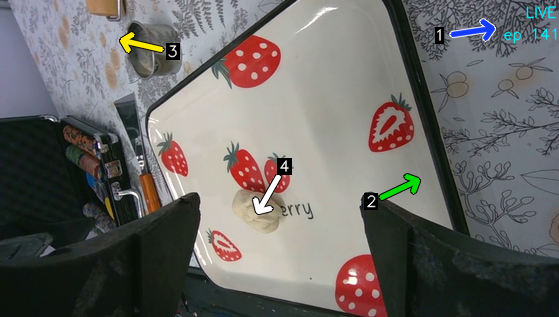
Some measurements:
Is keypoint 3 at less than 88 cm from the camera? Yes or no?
Yes.
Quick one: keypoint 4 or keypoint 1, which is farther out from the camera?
Keypoint 4.
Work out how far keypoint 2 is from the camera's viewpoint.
Roughly 19.6 cm.
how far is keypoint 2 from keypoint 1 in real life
Roughly 9.7 cm.
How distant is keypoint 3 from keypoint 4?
Roughly 31.4 cm.
